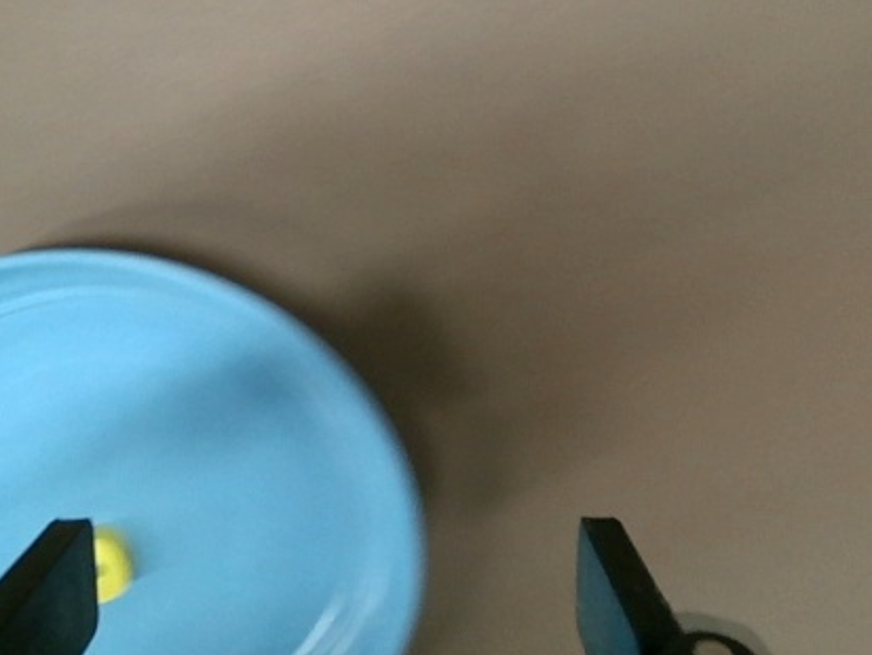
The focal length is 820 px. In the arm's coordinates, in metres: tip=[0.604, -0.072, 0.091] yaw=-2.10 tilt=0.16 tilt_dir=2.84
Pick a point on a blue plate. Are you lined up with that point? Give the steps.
Blue plate: at (127, 391)
Going straight down, the gripper lands at: (345, 377)
Gap right in the image: about -0.068 m
Gap up in the image: about -0.010 m
Image right, in the arm's axes = (cos(yaw), sin(yaw)) = (cos(-2.10), sin(-2.10)) = (-0.505, -0.863)
Image up, in the arm's axes = (-sin(yaw), cos(yaw)) = (0.863, -0.505)
Move = gap right * image right + gap up * image up = -0.068 * (-0.505, -0.863) + (-0.010) * (0.863, -0.505) = (0.026, 0.064) m
New position = tip + move = (0.604, -0.072) + (0.026, 0.064) = (0.630, -0.008) m
Distance to move = sqrt(0.026^2 + 0.064^2) = 0.069 m
Lined up (within 0.02 m)? 0.069 >= 0.02, so no
